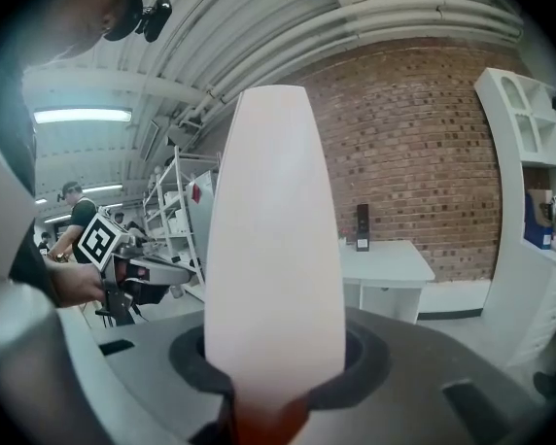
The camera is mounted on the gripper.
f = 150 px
Input: Let me know the depth of the pale pink flat cardboard folder @ x=275, y=235. Reply in plain English.
Output: Relative to the camera, the pale pink flat cardboard folder @ x=275, y=235 sits at a depth of 6.7 cm.
Input: Between the pale pink flat cardboard folder @ x=275, y=235 and point x=250, y=201, what's the distance? Reply in plain English.
Output: Taking depth into account, the pale pink flat cardboard folder @ x=275, y=235 and point x=250, y=201 are 2.0 cm apart.
Input: quick q: point x=200, y=166 farther from cam than point x=191, y=223?
Output: yes
Input: Quick one: point x=250, y=201 or point x=215, y=122, which is farther out from the camera? Reply in plain English.
Output: As for point x=215, y=122 and point x=250, y=201, the farther away is point x=215, y=122.
